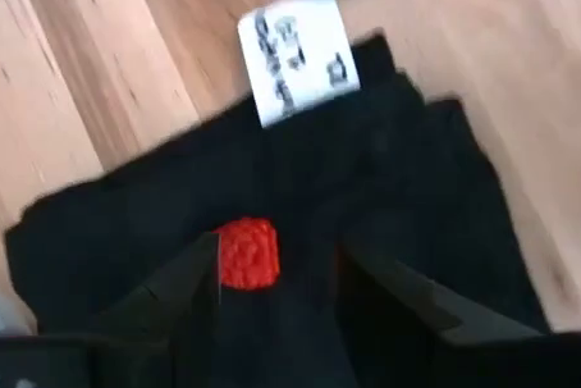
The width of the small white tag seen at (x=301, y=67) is 3.4cm.
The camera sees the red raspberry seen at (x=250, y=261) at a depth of 13.2cm.
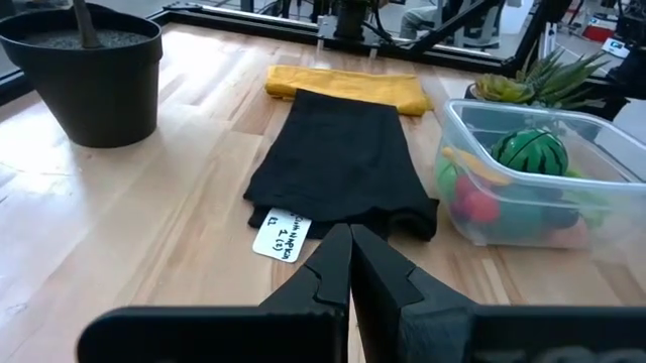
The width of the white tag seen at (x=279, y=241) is 3.6cm.
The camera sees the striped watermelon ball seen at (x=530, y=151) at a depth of 27.8cm.
